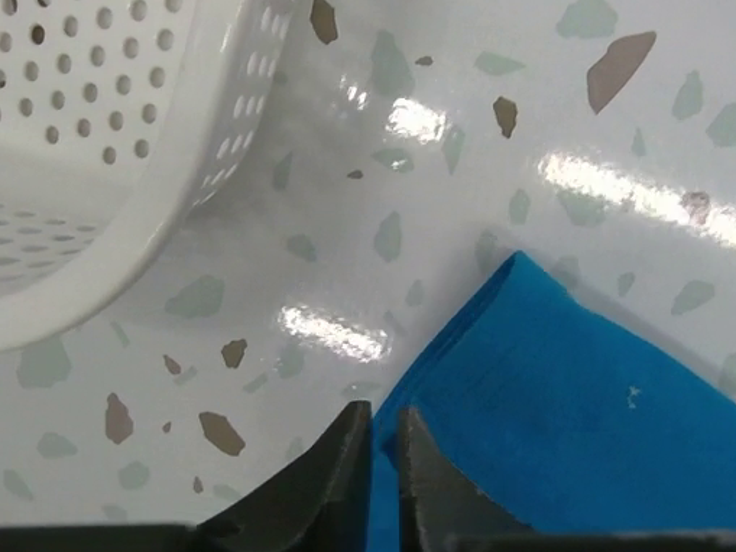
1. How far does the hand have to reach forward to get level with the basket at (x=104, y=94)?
0.101 m
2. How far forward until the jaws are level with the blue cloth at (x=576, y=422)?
0.021 m
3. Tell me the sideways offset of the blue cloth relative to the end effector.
0.063 m to the right
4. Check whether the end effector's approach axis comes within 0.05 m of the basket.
no
